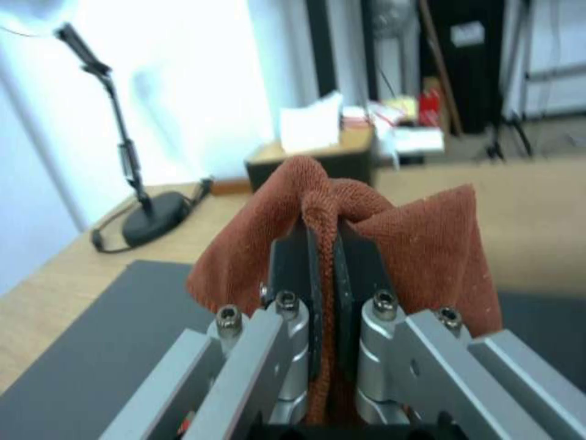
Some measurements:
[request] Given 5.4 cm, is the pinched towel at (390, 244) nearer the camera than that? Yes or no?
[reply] no
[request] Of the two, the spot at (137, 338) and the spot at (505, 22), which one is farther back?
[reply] the spot at (505, 22)
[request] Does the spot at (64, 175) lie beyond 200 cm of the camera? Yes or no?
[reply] no
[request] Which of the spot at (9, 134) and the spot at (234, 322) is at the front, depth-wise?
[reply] the spot at (234, 322)
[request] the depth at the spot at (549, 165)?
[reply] approximately 47.5 cm
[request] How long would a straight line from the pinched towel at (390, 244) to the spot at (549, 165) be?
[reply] approximately 51.0 cm
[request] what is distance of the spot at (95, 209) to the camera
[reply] approximately 108.2 cm
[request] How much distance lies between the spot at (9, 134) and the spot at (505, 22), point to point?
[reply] approximately 278.1 cm
